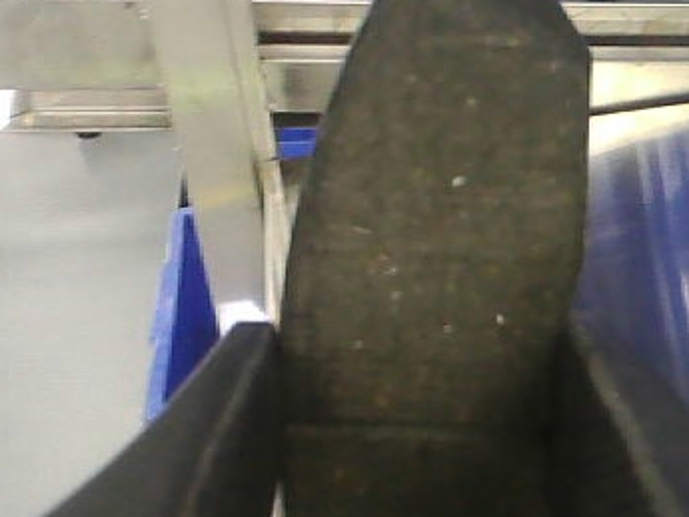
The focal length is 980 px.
1. Distance from the surface at (x=570, y=252) to the surface at (x=538, y=430)? In centimetres, please.
2.1 centimetres
2. What's the distance from my viewpoint to the surface at (x=588, y=418)? In centimetres, please.
10.1 centimetres
3. The surface at (x=538, y=430) and the surface at (x=602, y=112): how much farther off is the second one? In centimetres, please.
57.5 centimetres
